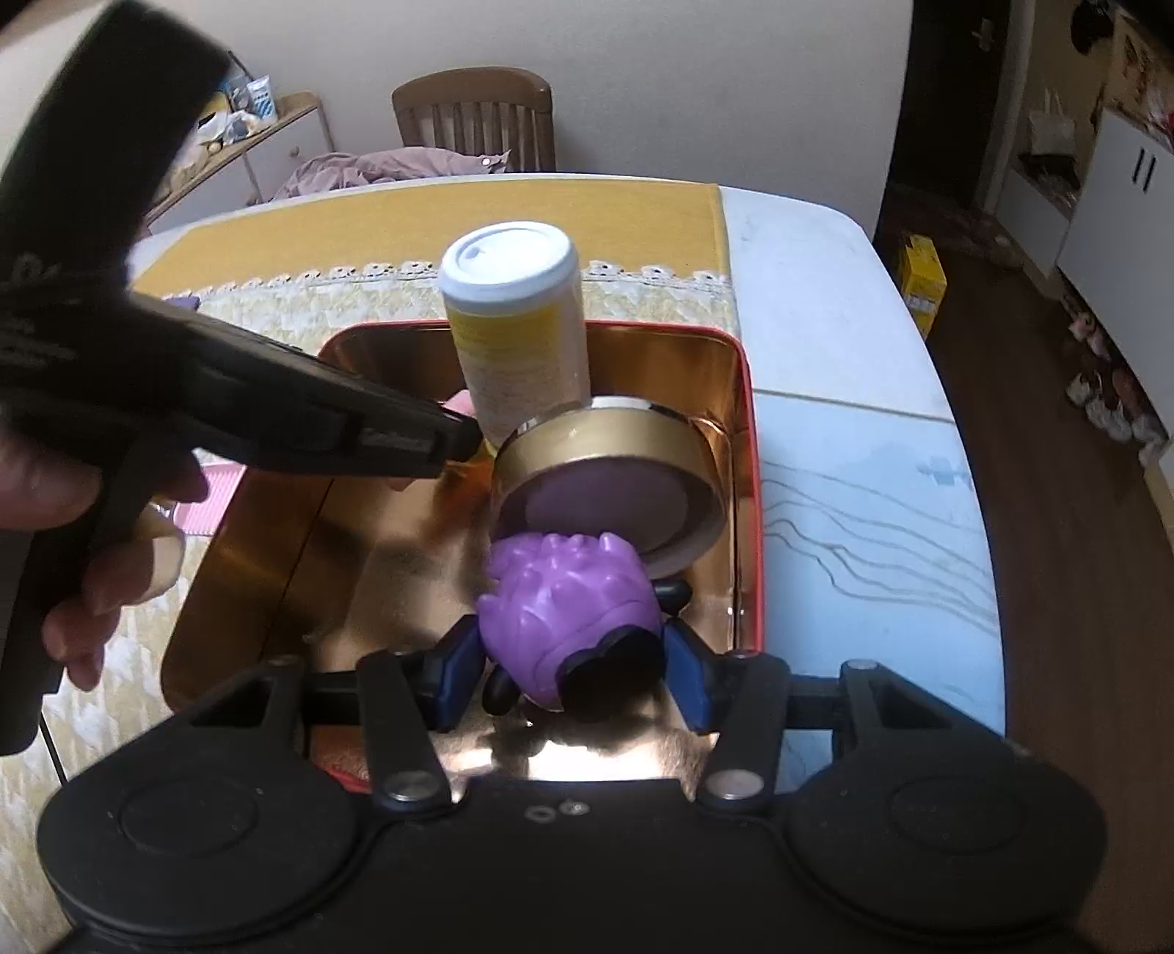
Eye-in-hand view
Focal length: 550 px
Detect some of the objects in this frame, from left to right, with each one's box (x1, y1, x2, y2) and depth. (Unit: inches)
yellow table runner: [136, 177, 729, 296], 15.2 in
white cabinet: [150, 159, 260, 234], 30.7 in
white cabinet: [246, 111, 330, 201], 33.9 in
pink garment: [274, 147, 508, 200], 34.0 in
brown wooden chair: [392, 67, 556, 172], 36.8 in
white plastic bottle: [439, 222, 590, 449], 5.8 in
gold jar lid: [491, 396, 726, 579], 5.8 in
yellow box: [897, 235, 947, 339], 43.1 in

